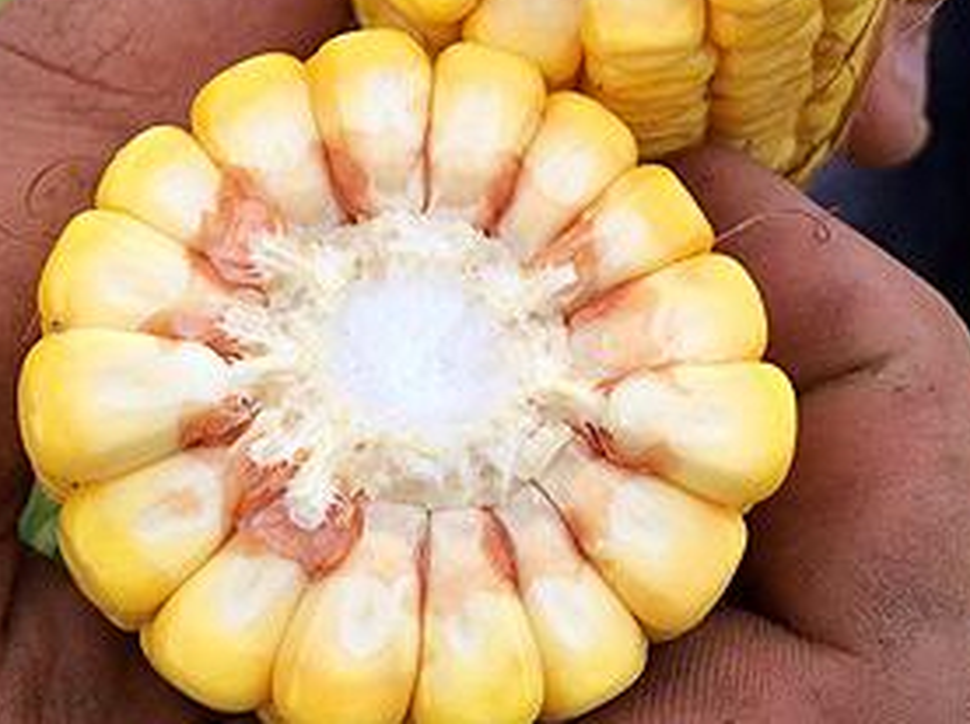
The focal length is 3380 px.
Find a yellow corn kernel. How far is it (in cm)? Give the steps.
Position in the image: (113, 400)
Edges: (22, 424), (225, 372)
Size in pixels = √((225 - 22)² + (424 - 372)²) = 210 px
True size ≈ 1.3 cm
Distance from the camera = focal length · true size / size in pixels = 3380 · 1.3 / 210 = 20.9 cm
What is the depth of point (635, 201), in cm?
23.0
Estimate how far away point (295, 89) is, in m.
0.23
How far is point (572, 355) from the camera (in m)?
0.23
